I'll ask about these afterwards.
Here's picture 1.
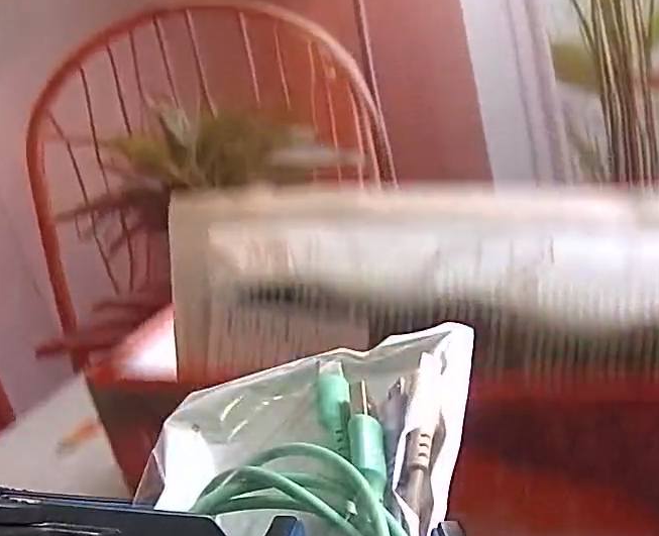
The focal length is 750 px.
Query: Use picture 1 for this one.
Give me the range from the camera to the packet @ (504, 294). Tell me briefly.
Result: Somewhere near 27.0cm.
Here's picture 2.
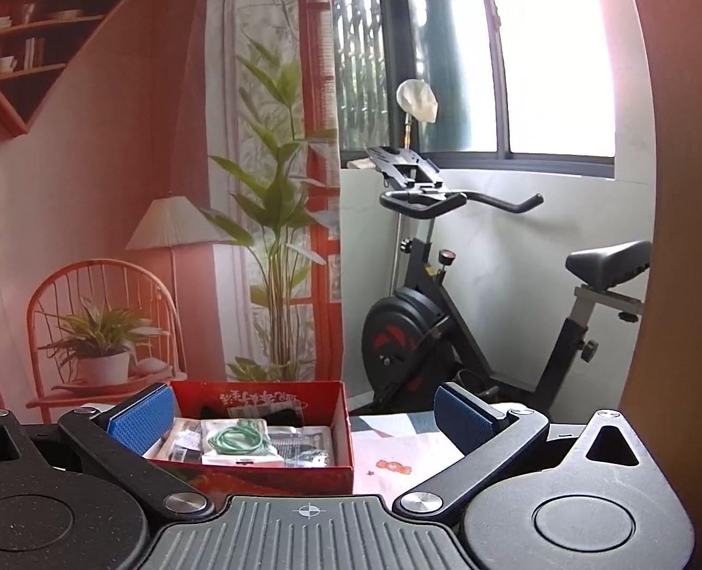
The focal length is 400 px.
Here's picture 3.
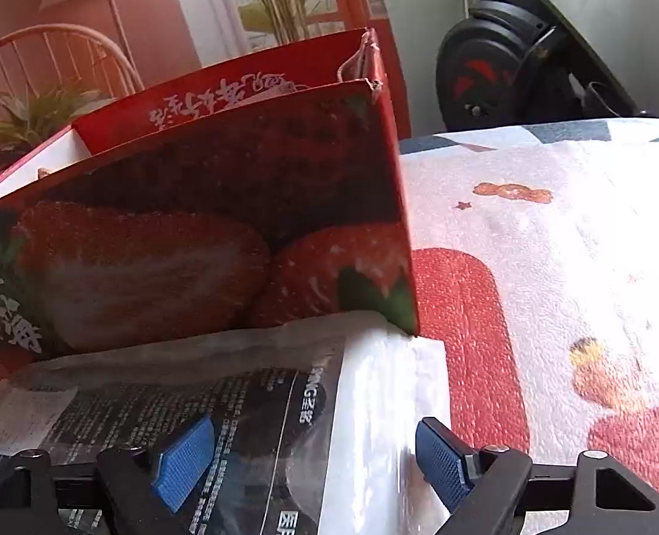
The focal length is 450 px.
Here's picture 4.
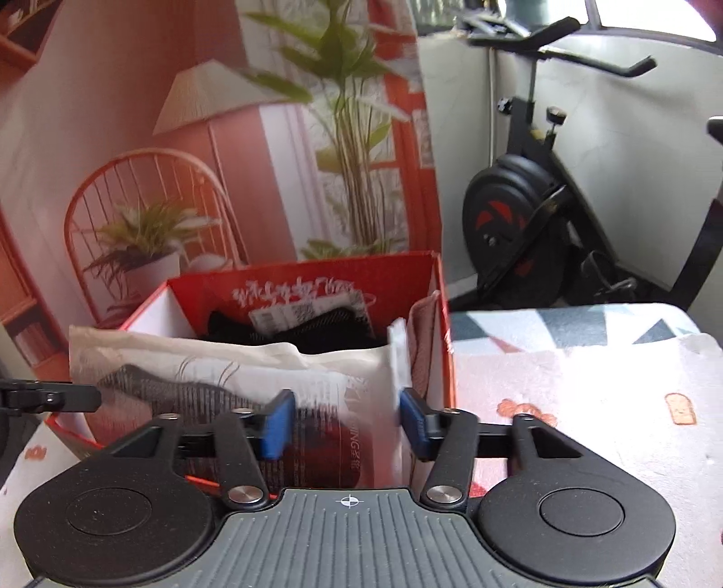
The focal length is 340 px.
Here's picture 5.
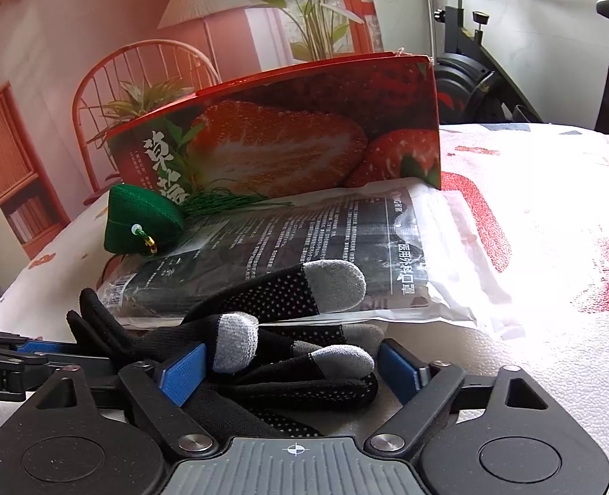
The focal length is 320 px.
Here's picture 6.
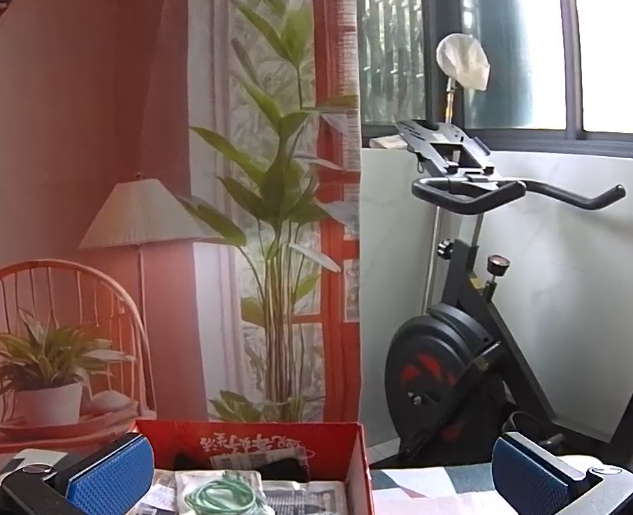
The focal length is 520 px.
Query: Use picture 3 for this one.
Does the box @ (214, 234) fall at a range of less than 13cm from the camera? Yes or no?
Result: no
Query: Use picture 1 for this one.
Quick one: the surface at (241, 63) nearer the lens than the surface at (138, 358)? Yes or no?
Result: no
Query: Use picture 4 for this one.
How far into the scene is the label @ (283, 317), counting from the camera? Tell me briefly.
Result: Looks like 35.7cm.
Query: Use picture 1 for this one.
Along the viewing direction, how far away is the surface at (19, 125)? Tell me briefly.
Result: I'd say 81.8cm.
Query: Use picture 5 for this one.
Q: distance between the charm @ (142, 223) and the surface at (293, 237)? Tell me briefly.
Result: Somewhere around 11.4cm.
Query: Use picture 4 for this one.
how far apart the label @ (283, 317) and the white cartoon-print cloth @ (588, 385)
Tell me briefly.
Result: That's roughly 33.4cm.
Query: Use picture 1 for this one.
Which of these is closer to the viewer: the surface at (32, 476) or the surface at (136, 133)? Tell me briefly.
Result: The surface at (32, 476) sits closer.
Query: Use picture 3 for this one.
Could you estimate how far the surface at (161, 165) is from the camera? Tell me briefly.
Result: Somewhere near 17.6cm.
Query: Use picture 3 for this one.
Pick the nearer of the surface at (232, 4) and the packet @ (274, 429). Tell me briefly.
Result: Pretty sure it's the packet @ (274, 429).
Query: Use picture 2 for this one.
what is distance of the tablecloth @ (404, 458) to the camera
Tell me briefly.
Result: 65.1cm.
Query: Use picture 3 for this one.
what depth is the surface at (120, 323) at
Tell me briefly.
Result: 23.3cm.
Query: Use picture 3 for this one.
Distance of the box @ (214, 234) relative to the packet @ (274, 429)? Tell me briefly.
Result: My estimate is 8.8cm.
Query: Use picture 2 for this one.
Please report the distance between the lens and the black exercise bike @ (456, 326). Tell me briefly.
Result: It's 121.1cm away.
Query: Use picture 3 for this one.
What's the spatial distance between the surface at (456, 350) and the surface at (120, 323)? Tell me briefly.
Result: My estimate is 18.0cm.
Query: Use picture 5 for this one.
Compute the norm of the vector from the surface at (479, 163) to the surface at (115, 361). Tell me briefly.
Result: ~39.4cm
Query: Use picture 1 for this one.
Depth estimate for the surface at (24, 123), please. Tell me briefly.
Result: The surface at (24, 123) sits about 81.7cm away.
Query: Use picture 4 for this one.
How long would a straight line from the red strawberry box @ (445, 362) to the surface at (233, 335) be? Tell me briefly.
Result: It comes to 25.0cm.
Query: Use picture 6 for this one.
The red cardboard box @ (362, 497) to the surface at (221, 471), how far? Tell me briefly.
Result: They're about 19.3cm apart.
